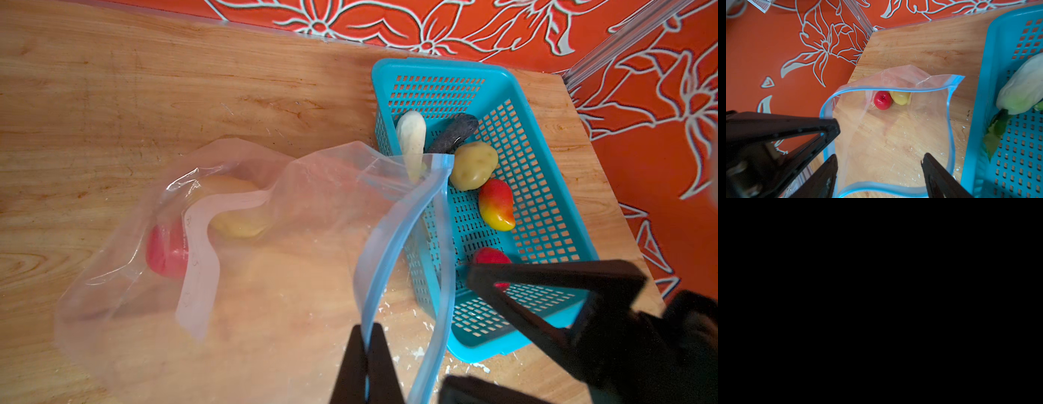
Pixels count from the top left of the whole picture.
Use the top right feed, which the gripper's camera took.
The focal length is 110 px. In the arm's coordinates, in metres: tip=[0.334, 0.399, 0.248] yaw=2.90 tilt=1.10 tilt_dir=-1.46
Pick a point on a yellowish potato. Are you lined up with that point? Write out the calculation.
Yellowish potato: at (899, 98)
Spot straight below the gripper: (935, 162)
Gap right in the image ~ -0.051 m
Gap up in the image ~ 0.153 m
Image right, in the arm's axes = (cos(yaw), sin(yaw)) = (cos(2.90), sin(2.90)) = (-0.971, 0.239)
Image up, in the arm's axes = (-sin(yaw), cos(yaw)) = (-0.239, -0.971)
Move = gap right * image right + gap up * image up = -0.051 * (-0.971, 0.239) + 0.153 * (-0.239, -0.971) = (0.013, -0.161) m
Goal = tip + move = (0.334, 0.399) + (0.013, -0.161) = (0.347, 0.238) m
Length of the move = sqrt(0.013**2 + (-0.161)**2) = 0.162 m
Lined up (within 0.02 m)? 0.162 >= 0.02, so no
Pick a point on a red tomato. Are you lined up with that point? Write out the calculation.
Red tomato: at (882, 100)
Spot straight below the gripper: (935, 162)
Gap right in the image ~ -0.108 m
Gap up in the image ~ 0.161 m
Image right, in the arm's axes = (cos(yaw), sin(yaw)) = (cos(2.90), sin(2.90)) = (-0.971, 0.239)
Image up, in the arm's axes = (-sin(yaw), cos(yaw)) = (-0.239, -0.971)
Move = gap right * image right + gap up * image up = -0.108 * (-0.971, 0.239) + 0.161 * (-0.239, -0.971) = (0.066, -0.182) m
Goal = tip + move = (0.334, 0.399) + (0.066, -0.182) = (0.400, 0.217) m
Length of the move = sqrt(0.066**2 + (-0.182)**2) = 0.194 m
Lined up (within 0.02 m)? 0.194 >= 0.02, so no
